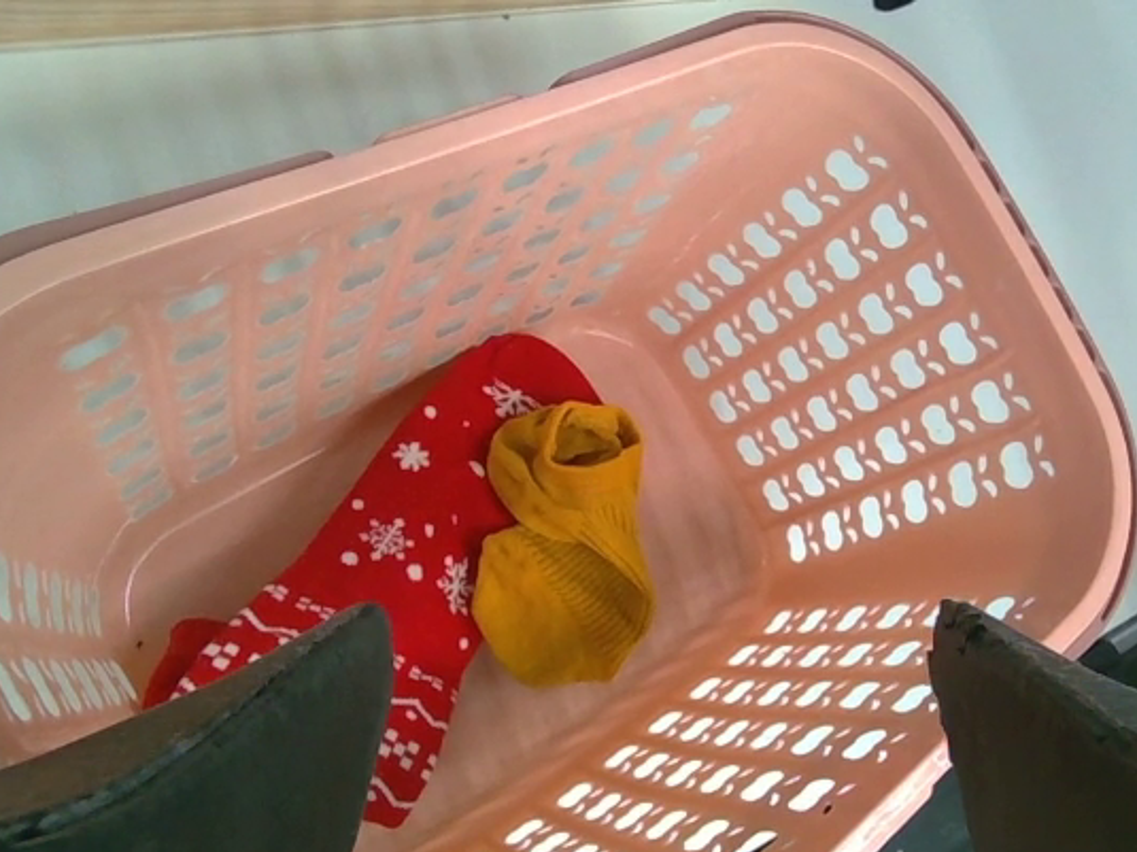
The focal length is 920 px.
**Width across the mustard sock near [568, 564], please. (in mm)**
My estimate is 60 mm.

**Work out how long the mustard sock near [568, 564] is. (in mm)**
About 110 mm, I think.

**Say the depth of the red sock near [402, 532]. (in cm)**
It's 31.0 cm away.

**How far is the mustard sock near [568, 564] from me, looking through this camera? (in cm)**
Around 34.5 cm.

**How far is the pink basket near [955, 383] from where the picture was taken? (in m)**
Depth: 0.310 m.

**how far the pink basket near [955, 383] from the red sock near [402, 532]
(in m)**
I'd say 0.194 m.

